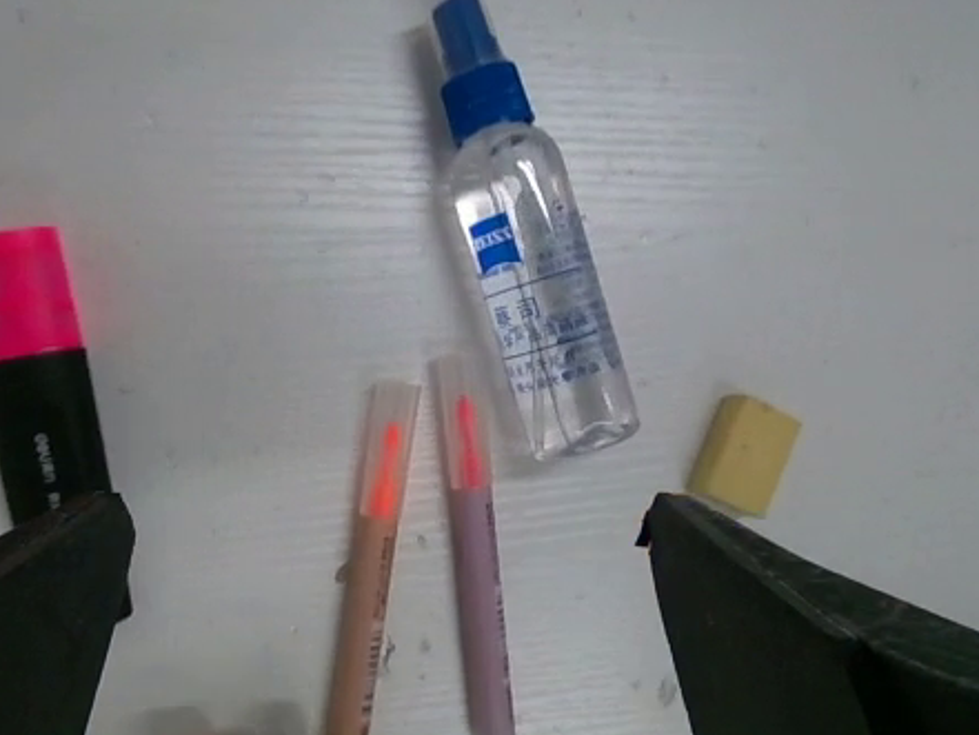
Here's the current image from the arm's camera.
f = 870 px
Query: When passing the pink pen at (462,414) over to the tan eraser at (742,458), does the object travel leftward in the photo? Format: JSON
Result: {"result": "no"}
Query: If a card slides sideways across the lens and the pink pen at (462,414) is still visible after the tan eraser is hidden, which side did the card come from, left or right? Format: JSON
Result: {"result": "right"}
